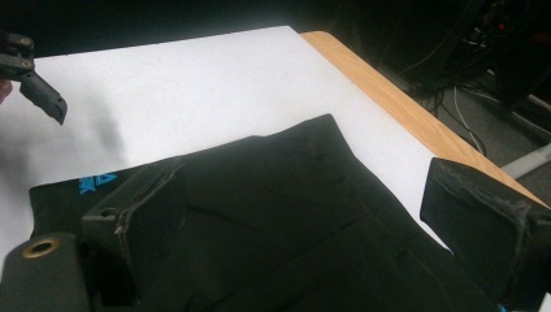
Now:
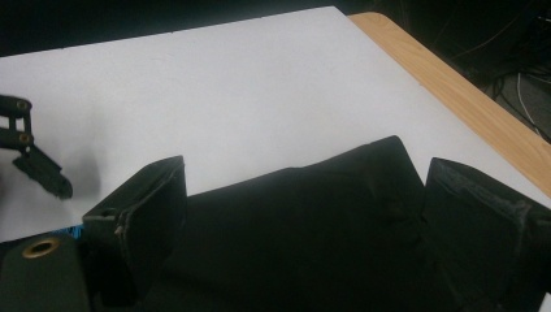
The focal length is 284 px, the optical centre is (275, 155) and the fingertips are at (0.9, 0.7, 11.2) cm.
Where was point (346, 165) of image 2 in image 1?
[294, 134]
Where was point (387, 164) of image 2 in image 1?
[324, 133]
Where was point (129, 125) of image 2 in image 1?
[126, 111]
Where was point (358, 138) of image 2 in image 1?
[303, 118]
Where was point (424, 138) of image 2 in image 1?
[353, 119]
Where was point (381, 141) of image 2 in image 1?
[319, 117]
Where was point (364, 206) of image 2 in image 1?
[307, 159]
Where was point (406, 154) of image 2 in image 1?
[337, 126]
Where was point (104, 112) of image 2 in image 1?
[104, 101]
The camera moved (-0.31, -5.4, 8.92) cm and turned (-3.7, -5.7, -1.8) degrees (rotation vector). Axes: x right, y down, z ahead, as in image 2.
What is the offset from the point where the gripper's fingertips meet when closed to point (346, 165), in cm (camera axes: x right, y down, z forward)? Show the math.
Match in image 1: (294, 134)
Lens distortion: small
With the camera's turn undone = (294, 134) rotated by (3.7, 5.7, 1.8) degrees = (324, 116)
Shift in y = 116 - 165 = -49 px
Pixels from centre = 116 - 155 = -39 px
Depth = (focal length × move down - pixels from centre × move ahead) / shift = (284 × (-5.4) - (-39) × 8.92) / (-49) = (-1533.6 - (-347.88)) / (-49) = -1185.72 / (-49) = 24.2 cm
Right of the camera = (x - centre x) × depth / focal length = (346 - 275) × 24.2 / 284 = 6.0 cm
Down from the camera = (y - centre y) × depth / focal length = (165 - 155) × 24.2 / 284 = 0.9 cm
Offset = (right, down, depth) - fingertips = (6.0, 0.9, 24.2) - (0.9, 0.7, 11.2) = (5.1, 0.2, 13.0) cm
Between the fingers? no
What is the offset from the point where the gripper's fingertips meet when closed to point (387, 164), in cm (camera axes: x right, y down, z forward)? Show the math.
Match in image 1: (324, 133)
Lens distortion: small
With the camera's turn undone = (324, 133) rotated by (3.7, 5.7, 1.8) degrees = (355, 116)
Shift in y = 116 - 164 = -48 px
Pixels from centre = 116 - 155 = -39 px
Depth = (focal length × move down - pixels from centre × move ahead) / shift = (284 × (-5.4) - (-39) × 8.92) / (-48) = (-1533.6 - (-347.88)) / (-48) = -1185.72 / (-48) = 24.7 cm
Right of the camera = (x - centre x) × depth / focal length = (387 - 275) × 24.7 / 284 = 9.7 cm
Down from the camera = (y - centre y) × depth / focal length = (164 - 155) × 24.7 / 284 = 0.8 cm
Offset = (right, down, depth) - fingertips = (9.7, 0.8, 24.7) - (0.9, 0.7, 11.2) = (8.8, 0.1, 13.5) cm
Between the fingers? no
